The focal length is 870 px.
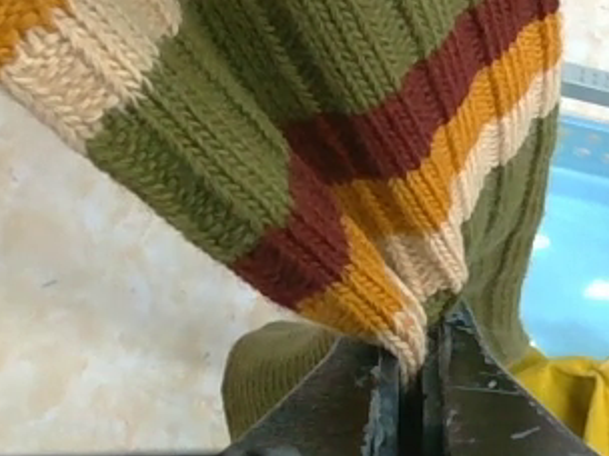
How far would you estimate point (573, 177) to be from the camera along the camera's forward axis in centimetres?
46.6

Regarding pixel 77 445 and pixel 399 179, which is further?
pixel 77 445

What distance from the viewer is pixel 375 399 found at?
0.09m

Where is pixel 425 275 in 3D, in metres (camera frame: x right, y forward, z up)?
(0.016, 0.109, -0.006)

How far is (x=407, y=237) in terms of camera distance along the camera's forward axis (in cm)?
10.4

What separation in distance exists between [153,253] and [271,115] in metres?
0.37

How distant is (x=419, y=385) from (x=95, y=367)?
1.152 feet

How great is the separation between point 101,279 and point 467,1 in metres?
0.37

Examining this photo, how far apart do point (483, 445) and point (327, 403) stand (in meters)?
0.02

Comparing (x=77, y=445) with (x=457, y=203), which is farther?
(x=77, y=445)

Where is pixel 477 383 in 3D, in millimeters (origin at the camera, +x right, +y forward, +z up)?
(20, 97, -18)

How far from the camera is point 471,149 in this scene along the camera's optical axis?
108 millimetres

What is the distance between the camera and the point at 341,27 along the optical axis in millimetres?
86

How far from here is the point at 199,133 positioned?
84 millimetres

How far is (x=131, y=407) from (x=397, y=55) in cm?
36.3

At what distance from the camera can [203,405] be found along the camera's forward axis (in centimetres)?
42.9

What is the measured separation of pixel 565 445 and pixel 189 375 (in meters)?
0.37

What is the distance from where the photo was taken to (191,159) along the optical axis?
0.277ft

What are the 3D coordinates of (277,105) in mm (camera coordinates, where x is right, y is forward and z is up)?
(-3, 91, 13)

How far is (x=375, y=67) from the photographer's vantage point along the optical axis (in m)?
0.09
